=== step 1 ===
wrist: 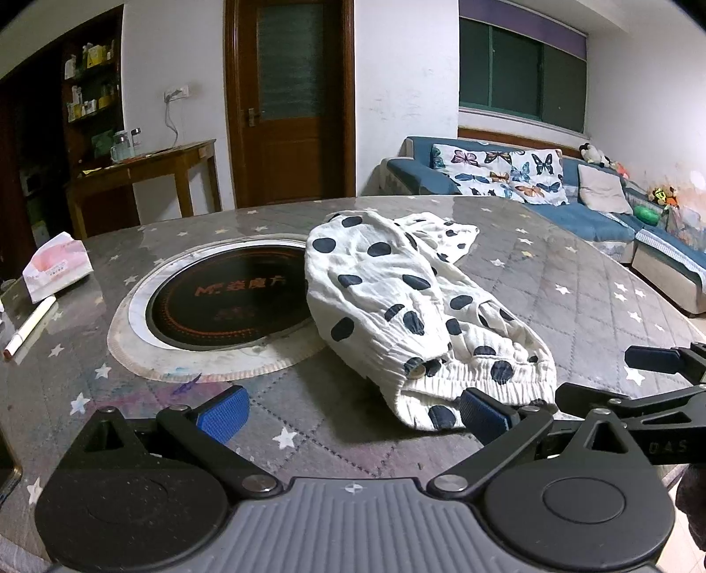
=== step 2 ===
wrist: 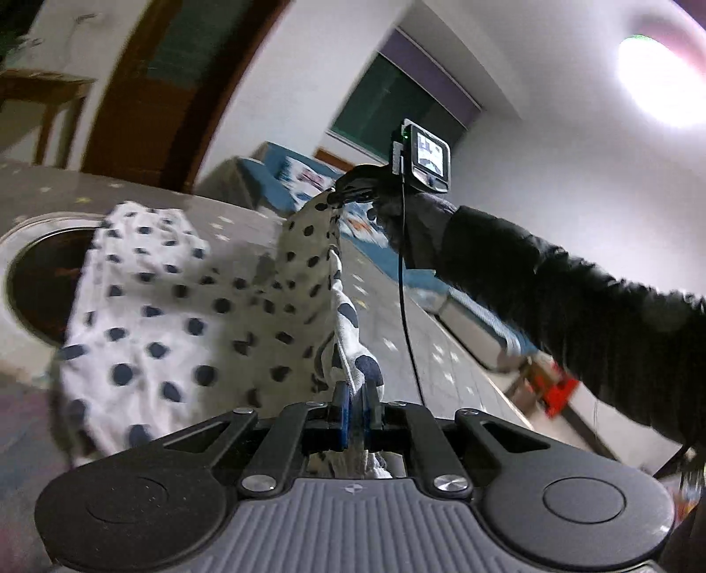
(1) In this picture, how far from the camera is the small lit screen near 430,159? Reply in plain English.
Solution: Somewhere near 15.0 inches.
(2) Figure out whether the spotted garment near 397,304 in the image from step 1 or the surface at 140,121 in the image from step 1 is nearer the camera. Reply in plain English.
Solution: The spotted garment near 397,304 in the image from step 1 sits closer.
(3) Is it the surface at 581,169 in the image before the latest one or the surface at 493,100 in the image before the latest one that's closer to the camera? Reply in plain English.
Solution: The surface at 581,169 in the image before the latest one is in front.
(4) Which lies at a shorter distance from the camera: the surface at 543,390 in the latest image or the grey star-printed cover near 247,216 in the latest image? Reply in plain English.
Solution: Going with the grey star-printed cover near 247,216 in the latest image.
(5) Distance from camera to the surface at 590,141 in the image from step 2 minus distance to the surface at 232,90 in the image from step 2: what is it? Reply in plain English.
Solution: 27.9 inches.
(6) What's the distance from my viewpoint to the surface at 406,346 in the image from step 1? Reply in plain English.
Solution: Its depth is about 7.8 inches.
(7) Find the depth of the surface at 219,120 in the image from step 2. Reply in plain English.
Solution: It's about 69.8 inches away.
